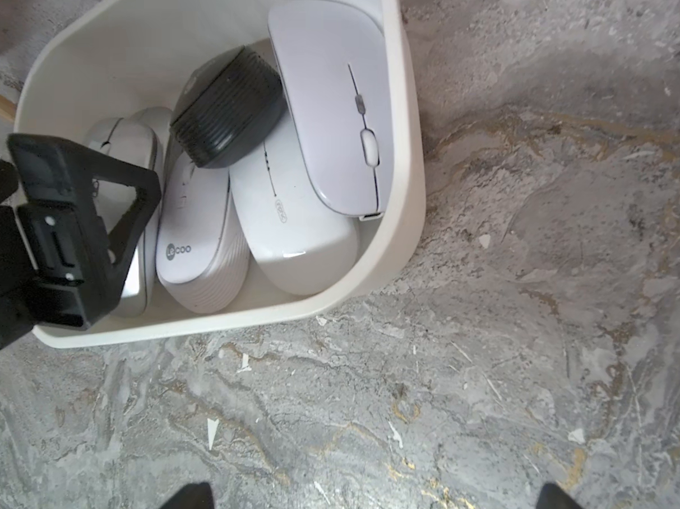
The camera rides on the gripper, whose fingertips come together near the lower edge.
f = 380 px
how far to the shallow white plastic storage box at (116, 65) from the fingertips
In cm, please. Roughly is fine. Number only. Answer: 26
